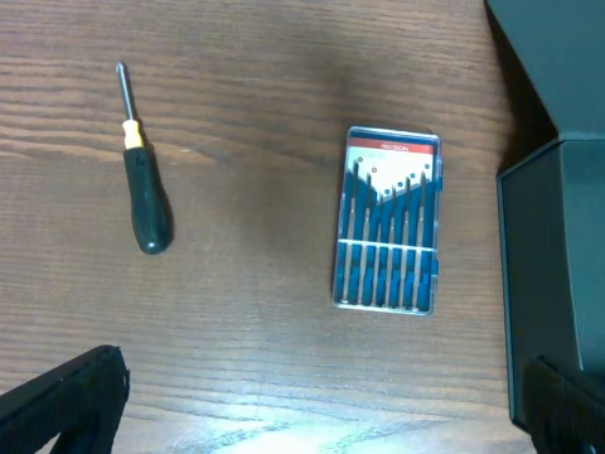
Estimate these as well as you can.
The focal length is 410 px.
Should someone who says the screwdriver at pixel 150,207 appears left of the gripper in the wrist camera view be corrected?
No

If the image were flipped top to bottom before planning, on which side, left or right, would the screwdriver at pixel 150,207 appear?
Left

